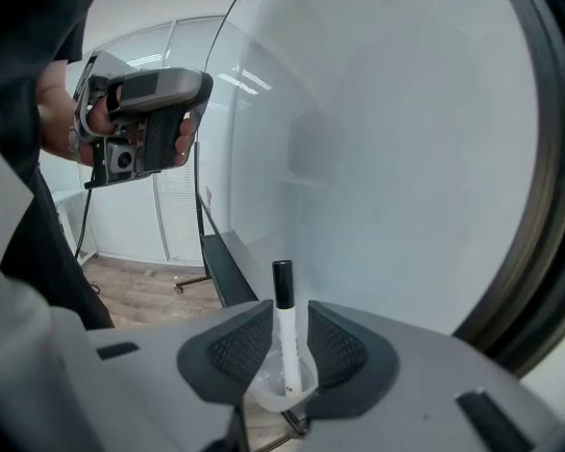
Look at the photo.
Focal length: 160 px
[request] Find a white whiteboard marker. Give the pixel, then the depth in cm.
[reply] [286, 326], 11.2 cm
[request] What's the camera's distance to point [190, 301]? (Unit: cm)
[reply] 102.5
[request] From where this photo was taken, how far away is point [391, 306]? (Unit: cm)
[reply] 7.9
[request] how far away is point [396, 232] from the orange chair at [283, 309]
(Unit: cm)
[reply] not in view
